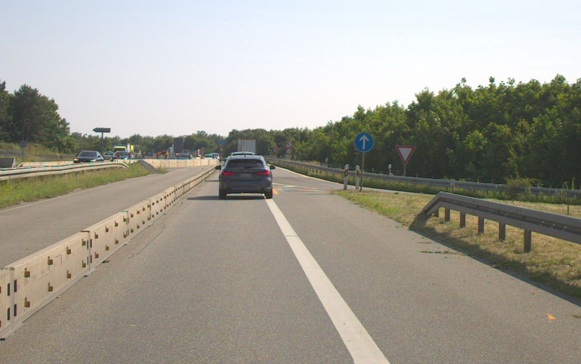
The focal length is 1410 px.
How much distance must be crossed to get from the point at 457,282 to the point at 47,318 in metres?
5.82

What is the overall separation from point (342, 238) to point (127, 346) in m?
14.4

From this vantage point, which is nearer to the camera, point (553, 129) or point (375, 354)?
point (375, 354)

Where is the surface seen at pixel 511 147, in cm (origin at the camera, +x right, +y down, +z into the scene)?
(1171, -181, 7501)

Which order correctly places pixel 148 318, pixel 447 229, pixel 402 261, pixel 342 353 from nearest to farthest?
pixel 342 353
pixel 148 318
pixel 402 261
pixel 447 229

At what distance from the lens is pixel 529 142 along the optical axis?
2846 inches

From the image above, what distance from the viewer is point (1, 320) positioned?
35.1ft

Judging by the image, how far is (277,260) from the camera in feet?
65.4

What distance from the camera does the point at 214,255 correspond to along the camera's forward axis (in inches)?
812

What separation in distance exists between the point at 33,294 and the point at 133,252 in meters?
8.57

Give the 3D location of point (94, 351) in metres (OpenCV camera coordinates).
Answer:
(-1.47, 1.27, 10.58)

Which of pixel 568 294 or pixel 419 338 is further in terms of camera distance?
pixel 568 294

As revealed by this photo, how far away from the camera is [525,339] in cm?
1168

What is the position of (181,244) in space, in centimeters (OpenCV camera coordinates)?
(-177, 100, 2297)

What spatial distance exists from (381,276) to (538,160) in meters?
52.8

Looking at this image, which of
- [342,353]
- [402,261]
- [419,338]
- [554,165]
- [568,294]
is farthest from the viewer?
[554,165]

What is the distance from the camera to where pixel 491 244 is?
22.4 meters

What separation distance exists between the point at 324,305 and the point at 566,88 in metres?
63.1

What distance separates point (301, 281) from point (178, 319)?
406 centimetres

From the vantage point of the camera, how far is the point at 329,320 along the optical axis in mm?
12826

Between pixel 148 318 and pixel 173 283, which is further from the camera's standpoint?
pixel 173 283

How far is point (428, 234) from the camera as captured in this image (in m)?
26.3

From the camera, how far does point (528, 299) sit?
1505 cm
